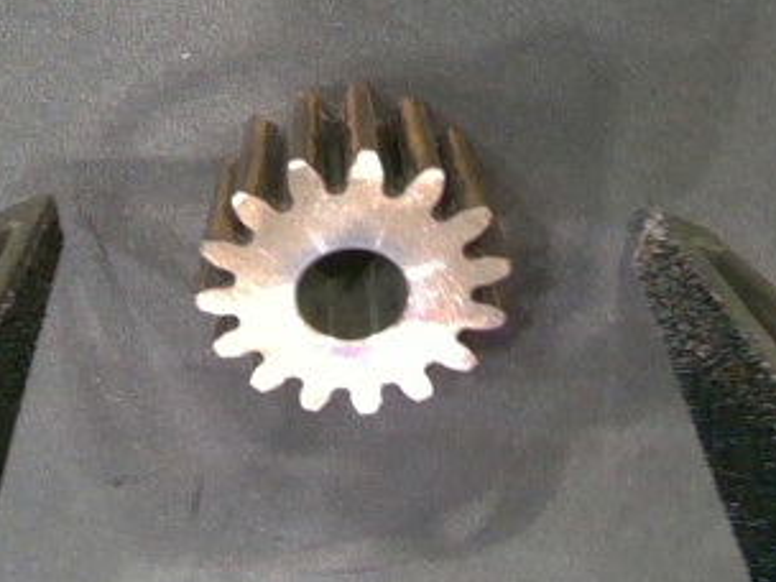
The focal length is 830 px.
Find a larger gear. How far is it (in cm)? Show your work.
Pixel: (350, 271)
Edges: (206, 236), (508, 265)
Apparent size = sqrt((508 - 206)**2 + (265 - 236)**2) = 303 px
Actual size ~ 3.9 cm
Depth = focal length * actual size / apparent size = 830 * 3.9 / 303 = 10.7 cm
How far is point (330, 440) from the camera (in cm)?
15.9
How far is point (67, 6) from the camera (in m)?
0.116
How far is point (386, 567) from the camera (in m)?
0.178
